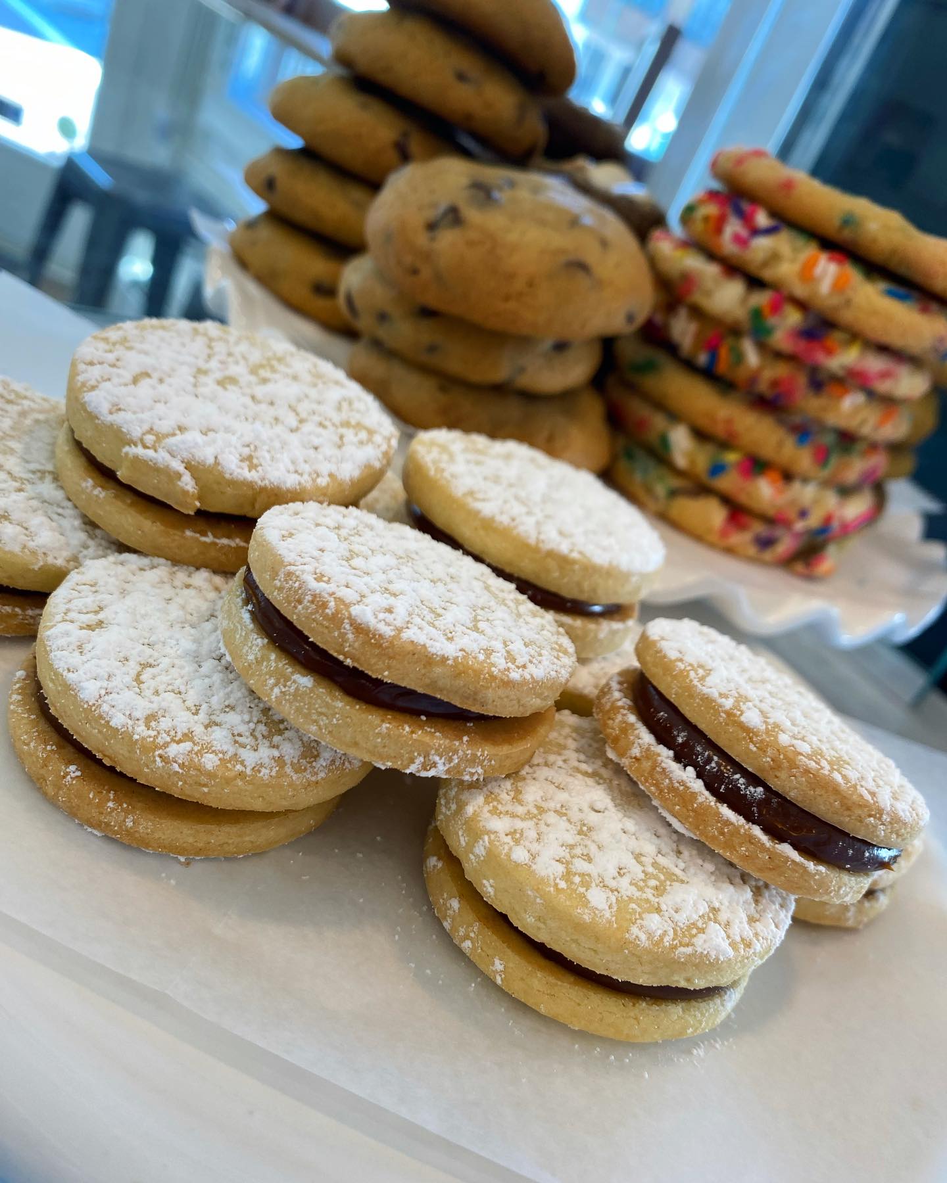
The camera sees the dulce de leche filling seen at x=753, y=789 at a depth of 21.3 cm.
Seen from the camera, point x=108, y=905 lies at a depth of 19.3 cm.
In camera coordinates, point x=118, y=719 has a depth of 19.8 cm.
